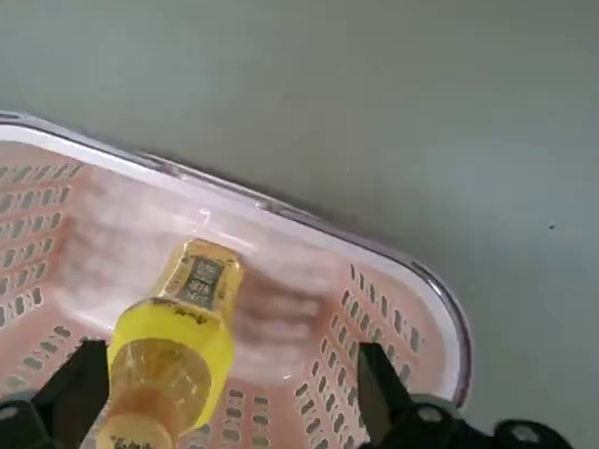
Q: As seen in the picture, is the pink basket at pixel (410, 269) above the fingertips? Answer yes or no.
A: Yes
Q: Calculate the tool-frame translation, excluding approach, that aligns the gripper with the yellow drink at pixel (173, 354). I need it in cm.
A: left by 3.1 and down by 2.2
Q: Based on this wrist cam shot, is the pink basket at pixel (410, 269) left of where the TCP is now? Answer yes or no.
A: No
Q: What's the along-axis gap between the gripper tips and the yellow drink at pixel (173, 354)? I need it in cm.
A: 4.1
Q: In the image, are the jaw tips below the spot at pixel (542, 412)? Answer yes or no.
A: No
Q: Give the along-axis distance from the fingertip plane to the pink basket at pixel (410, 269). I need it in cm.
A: 5.8
